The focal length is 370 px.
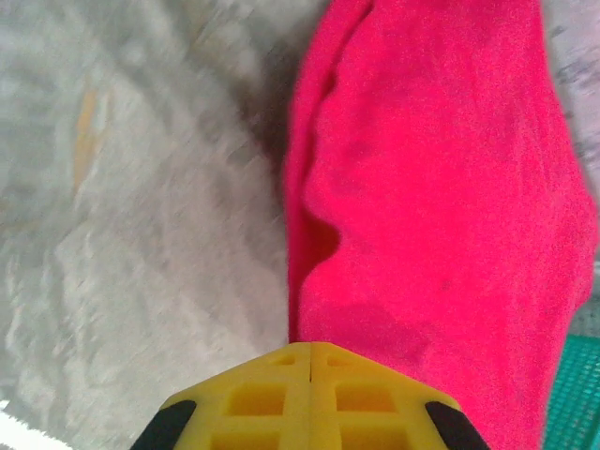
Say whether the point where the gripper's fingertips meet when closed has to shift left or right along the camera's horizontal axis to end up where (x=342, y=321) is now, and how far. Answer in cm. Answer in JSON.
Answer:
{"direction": "right", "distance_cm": 2.6}

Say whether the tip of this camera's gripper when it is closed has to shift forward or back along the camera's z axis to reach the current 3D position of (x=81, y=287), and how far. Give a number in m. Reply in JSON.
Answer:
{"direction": "forward", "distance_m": 0.090}

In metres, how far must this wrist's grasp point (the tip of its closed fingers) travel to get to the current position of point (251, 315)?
0.16

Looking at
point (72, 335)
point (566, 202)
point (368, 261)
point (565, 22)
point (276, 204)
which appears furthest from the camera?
point (566, 202)

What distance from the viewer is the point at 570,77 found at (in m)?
0.45

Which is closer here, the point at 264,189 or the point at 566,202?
the point at 264,189

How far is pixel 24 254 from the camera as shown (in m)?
0.17

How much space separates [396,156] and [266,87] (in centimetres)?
11.4

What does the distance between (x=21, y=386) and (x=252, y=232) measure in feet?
0.46

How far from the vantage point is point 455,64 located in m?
0.32

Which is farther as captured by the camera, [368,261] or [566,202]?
[566,202]

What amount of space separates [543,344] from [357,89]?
43.0 cm

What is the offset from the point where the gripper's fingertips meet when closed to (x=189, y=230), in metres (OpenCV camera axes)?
(-0.068, -0.032, 0.120)

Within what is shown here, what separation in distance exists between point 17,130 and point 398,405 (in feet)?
0.60

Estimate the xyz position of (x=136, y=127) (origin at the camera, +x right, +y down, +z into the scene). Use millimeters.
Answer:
(-86, -50, 186)

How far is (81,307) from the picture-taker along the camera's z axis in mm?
184

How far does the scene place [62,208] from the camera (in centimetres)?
17.3

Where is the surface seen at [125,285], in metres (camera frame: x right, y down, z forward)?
(-0.096, 0.032, 0.196)

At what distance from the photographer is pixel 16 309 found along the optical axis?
0.551ft

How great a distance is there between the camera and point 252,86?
22.1 cm

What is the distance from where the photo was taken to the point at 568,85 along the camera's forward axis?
0.46 meters

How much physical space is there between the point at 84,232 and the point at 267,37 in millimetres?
151

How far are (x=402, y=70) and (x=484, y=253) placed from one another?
203 mm

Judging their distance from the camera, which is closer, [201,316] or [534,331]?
[201,316]

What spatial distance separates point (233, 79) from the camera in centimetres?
21.4

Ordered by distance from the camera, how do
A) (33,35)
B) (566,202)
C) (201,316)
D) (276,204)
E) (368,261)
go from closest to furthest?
1. (33,35)
2. (201,316)
3. (276,204)
4. (368,261)
5. (566,202)

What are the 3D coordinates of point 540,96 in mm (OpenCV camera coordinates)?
(272, -149, 419)
